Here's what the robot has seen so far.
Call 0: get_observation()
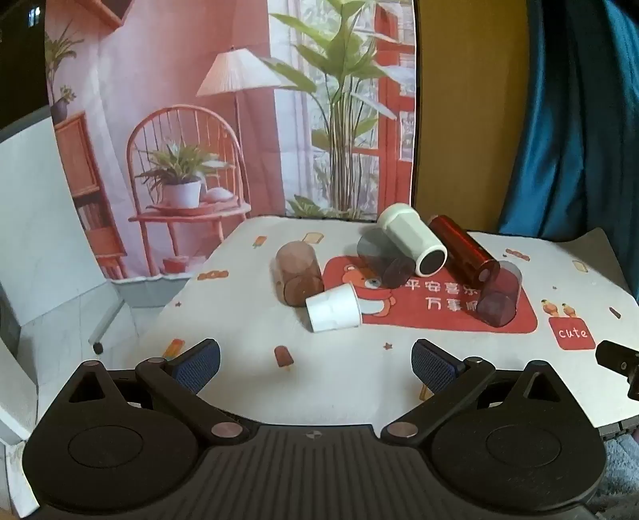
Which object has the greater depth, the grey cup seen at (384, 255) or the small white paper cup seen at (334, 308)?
The grey cup

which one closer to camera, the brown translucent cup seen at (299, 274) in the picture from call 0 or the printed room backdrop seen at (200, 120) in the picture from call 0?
The brown translucent cup

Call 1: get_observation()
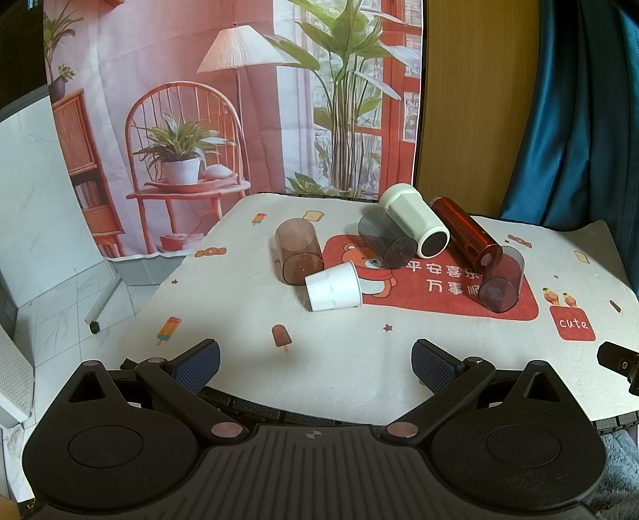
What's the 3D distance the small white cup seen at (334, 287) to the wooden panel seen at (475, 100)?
584 millimeters

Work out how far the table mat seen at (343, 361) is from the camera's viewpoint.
343 millimeters

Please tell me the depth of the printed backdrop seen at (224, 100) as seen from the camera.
692 millimeters

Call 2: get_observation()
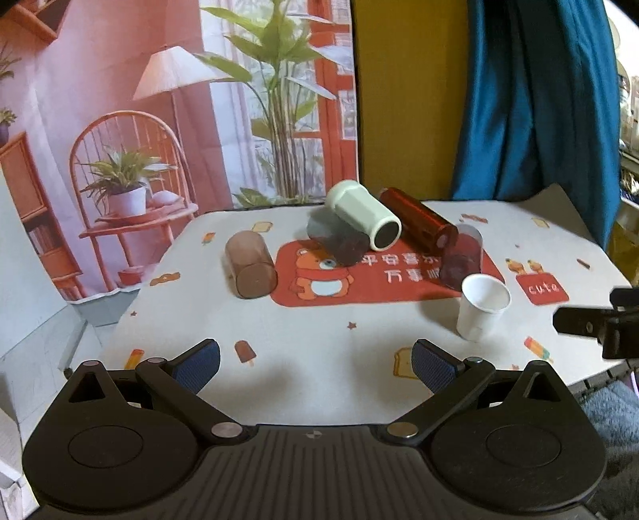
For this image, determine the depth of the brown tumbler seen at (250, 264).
401 millimeters

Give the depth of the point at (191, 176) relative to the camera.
773 millimeters

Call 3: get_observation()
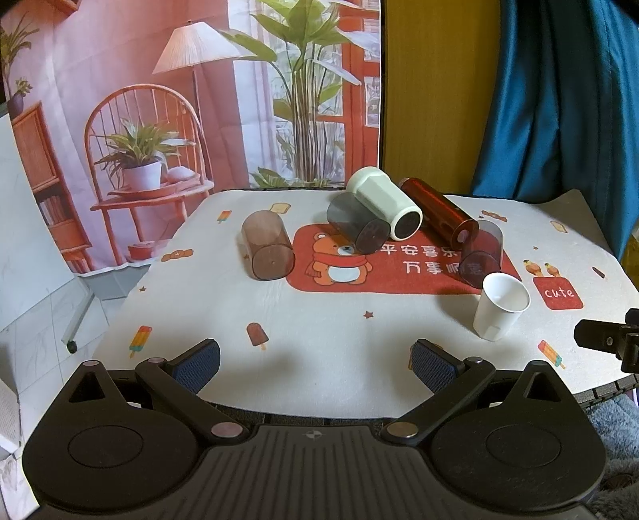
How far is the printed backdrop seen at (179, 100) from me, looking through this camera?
637 millimeters

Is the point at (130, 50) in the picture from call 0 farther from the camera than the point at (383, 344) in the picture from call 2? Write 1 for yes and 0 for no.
1

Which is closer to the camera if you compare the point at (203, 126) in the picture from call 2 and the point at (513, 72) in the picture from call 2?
The point at (513, 72) in the picture from call 2

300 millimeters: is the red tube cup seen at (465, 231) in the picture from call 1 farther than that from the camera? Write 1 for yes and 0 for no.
1

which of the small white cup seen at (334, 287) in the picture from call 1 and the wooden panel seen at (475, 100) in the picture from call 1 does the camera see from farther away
The wooden panel

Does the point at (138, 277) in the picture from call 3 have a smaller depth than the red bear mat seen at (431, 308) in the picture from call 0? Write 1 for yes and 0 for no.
0

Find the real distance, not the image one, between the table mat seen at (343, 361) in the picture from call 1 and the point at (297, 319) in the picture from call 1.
88 millimeters

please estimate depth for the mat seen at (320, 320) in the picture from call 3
363 millimeters

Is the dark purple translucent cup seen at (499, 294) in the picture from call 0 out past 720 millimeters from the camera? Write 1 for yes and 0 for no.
0

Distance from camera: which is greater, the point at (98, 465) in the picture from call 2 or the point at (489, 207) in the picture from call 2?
The point at (489, 207) in the picture from call 2

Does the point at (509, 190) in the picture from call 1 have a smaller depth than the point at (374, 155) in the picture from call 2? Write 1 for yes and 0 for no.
1

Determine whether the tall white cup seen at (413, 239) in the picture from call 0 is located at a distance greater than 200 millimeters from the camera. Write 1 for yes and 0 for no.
1

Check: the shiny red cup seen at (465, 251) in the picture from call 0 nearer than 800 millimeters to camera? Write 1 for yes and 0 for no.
1

